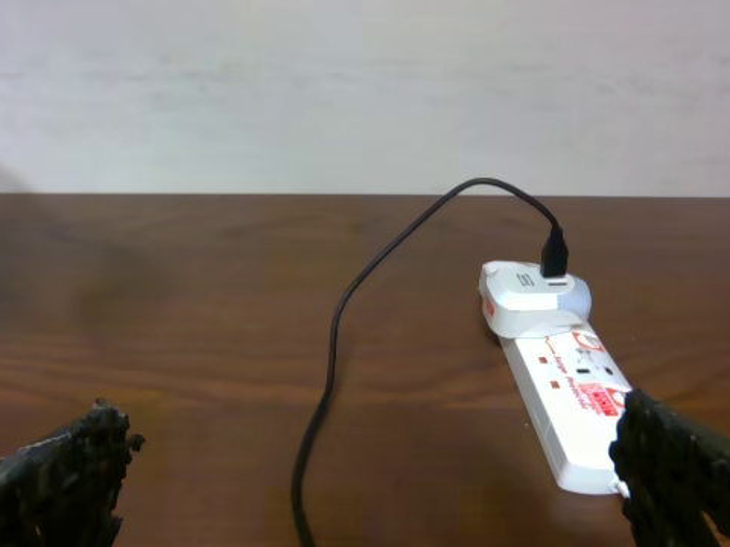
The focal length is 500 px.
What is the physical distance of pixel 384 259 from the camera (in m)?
0.478

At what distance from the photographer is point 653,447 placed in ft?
0.263

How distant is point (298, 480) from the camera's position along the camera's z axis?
0.271 metres

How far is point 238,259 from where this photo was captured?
47.8 centimetres

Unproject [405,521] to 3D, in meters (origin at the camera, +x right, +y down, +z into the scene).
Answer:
(0.021, 0.128, 0.253)

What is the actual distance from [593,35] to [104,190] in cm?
59.1

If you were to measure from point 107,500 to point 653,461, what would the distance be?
97 millimetres

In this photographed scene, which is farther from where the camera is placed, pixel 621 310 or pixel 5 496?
pixel 621 310

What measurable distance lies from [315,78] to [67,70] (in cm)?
27.4

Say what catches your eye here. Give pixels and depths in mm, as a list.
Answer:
- socket [568,391]: 299 mm
- charger [333,338]: 371 mm

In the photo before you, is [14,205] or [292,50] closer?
[292,50]

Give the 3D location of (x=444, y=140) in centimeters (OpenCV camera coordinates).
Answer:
(9.3, -15.5, 57.5)

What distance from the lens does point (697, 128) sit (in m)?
0.569

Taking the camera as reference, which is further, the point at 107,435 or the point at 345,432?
the point at 345,432

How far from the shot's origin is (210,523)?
0.824ft

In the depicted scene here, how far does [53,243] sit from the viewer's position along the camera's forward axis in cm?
49.8

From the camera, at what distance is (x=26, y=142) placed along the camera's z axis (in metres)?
0.574

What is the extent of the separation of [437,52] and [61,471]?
0.537 meters
